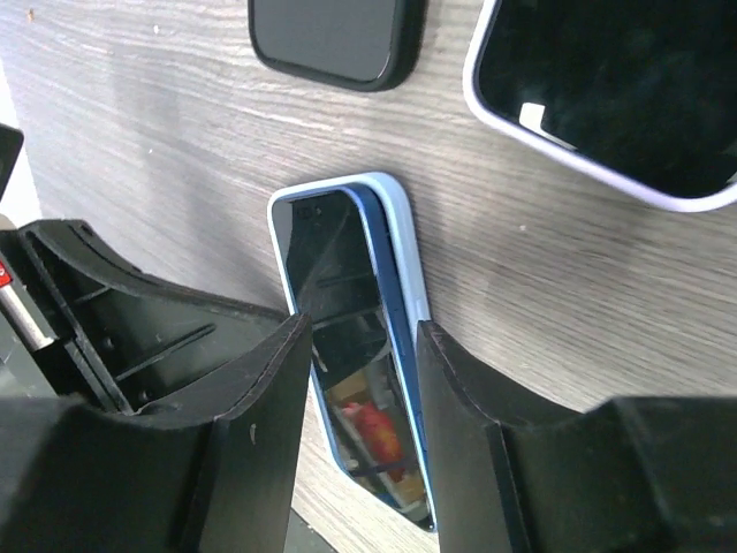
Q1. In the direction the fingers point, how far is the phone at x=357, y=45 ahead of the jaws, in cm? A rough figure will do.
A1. about 7 cm

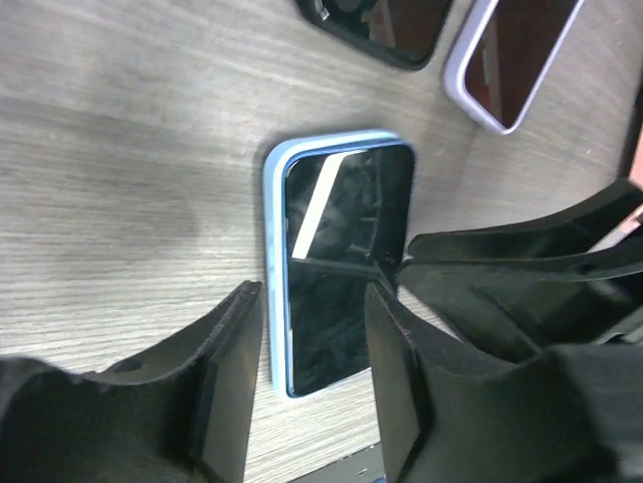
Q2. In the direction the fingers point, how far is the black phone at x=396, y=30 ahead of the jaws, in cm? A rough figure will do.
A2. about 9 cm

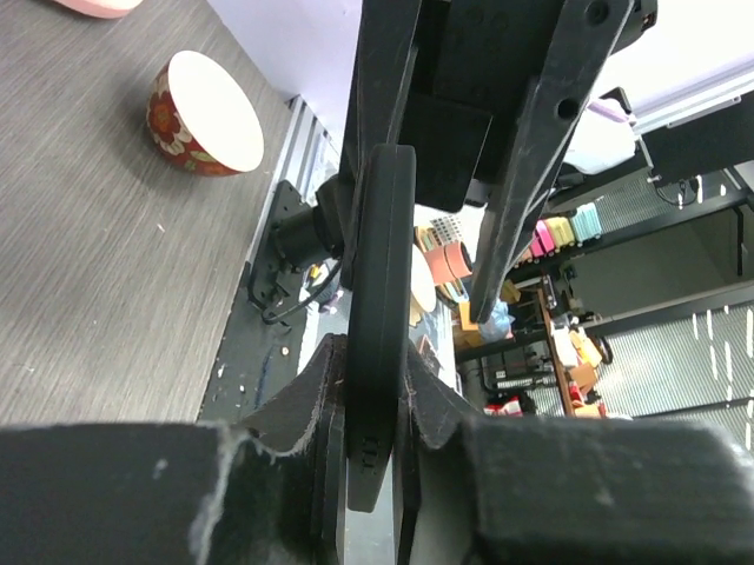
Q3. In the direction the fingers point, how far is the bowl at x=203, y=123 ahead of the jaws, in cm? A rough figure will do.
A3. about 29 cm

